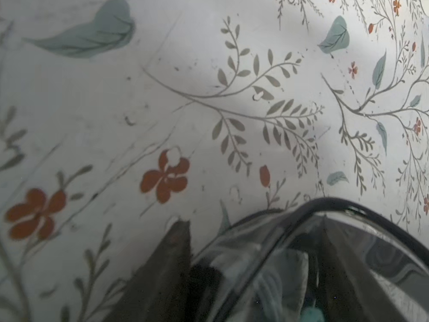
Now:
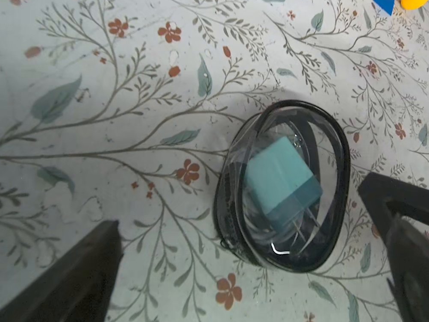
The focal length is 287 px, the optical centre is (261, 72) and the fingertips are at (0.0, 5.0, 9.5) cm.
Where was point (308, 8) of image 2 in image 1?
[372, 51]
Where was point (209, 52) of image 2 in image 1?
[236, 190]
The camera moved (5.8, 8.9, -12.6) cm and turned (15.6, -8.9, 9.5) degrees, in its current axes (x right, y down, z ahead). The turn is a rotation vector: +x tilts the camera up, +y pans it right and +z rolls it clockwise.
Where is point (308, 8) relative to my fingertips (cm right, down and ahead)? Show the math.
Same point in image 1: (372, 51)
Lens distortion: small
Without the rotation = (372, 51) rotated by (-15.6, 8.9, -9.5) degrees = (429, 107)
Parallax in x = 429 - 308 = 121 px
Pixels from centre = 429 - 261 = 168 px
Depth = (focal length * move right - pixels from centre * move ahead) / parallax = (287 * 5.8 - 168 * (-12.6)) / 121 = (1664.6 - (-2116.8)) / 121 = 3781.4 / 121 = 31.3 cm
Right of the camera ≈ 5.2 cm
Down from the camera ≈ -6.6 cm
From the fingertips = (right, down, depth) - fingertips = (5.2, -6.6, 31.3) - (0.0, 5.0, 9.5) = (5.2, -11.6, 21.8) cm
Would the fingertips close on that exact spot? no
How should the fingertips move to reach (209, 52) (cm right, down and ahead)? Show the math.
Same point in image 1: (236, 190)
Lens distortion: small
Without the rotation = (236, 190) rotated by (-15.6, 8.9, -9.5) degrees = (311, 296)
Parallax in y = 296 - 52 = 244 px
Pixels from centre = 296 - 72 = 224 px
Depth = (focal length * move down - pixels from centre * move ahead) / parallax = (287 * 8.9 - 224 * (-12.6)) / 244 = (2554.3 - (-2822.4)) / 244 = 5376.7 / 244 = 22.0 cm
Right of the camera = (x - centre x) * depth / focal length = (209 - 261) * 22.0 / 287 = -4.0 cm
Down from the camera = (y - centre y) * depth / focal length = (52 - 72) * 22.0 / 287 = -1.5 cm
From the fingertips = (right, down, depth) - fingertips = (-4.0, -1.5, 22.0) - (0.0, 5.0, 9.5) = (-4.0, -6.5, 12.5) cm
Would the fingertips close on that exact spot? no
